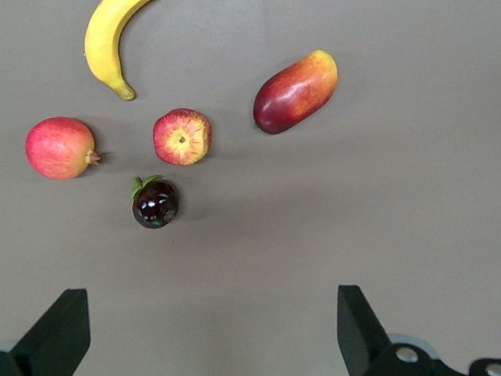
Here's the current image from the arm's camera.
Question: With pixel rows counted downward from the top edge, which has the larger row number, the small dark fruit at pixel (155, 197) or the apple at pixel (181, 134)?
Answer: the small dark fruit

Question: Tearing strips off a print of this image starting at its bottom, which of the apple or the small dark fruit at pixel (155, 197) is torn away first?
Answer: the small dark fruit

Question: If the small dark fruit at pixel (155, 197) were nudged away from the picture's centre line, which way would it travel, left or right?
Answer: left

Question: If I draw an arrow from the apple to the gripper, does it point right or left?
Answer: right

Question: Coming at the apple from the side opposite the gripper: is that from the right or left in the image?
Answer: left

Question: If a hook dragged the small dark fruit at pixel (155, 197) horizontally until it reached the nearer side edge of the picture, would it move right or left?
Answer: left

